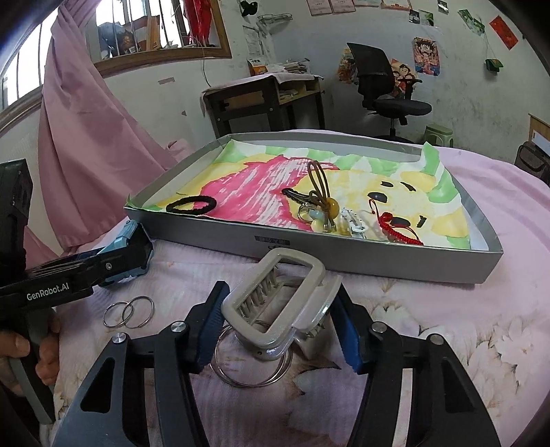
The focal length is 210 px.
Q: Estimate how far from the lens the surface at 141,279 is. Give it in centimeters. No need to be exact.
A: 14 cm
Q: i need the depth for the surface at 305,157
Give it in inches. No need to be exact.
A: 12 in
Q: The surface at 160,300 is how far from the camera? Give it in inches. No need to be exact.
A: 5 in
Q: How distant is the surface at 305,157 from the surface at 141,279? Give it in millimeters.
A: 270 mm
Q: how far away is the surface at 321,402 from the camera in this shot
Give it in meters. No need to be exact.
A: 0.08 m
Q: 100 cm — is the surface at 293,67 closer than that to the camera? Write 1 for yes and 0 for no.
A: 0
